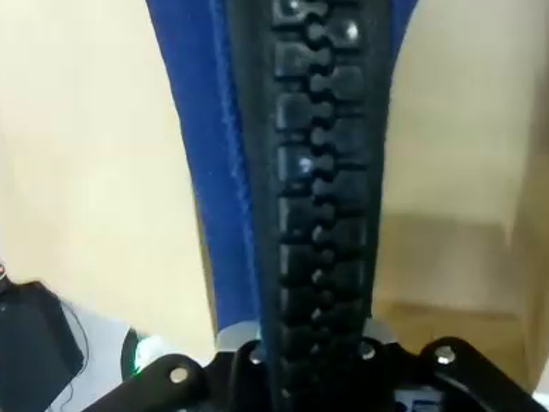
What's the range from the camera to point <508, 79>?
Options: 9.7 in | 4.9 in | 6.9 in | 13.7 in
9.7 in
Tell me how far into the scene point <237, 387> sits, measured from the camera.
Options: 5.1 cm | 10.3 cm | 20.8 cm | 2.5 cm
10.3 cm
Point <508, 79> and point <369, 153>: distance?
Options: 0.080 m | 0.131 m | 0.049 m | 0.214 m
0.214 m
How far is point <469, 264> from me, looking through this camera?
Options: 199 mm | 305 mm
305 mm
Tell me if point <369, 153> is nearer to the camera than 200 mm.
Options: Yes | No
Yes
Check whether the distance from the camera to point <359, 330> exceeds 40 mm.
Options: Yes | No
Yes
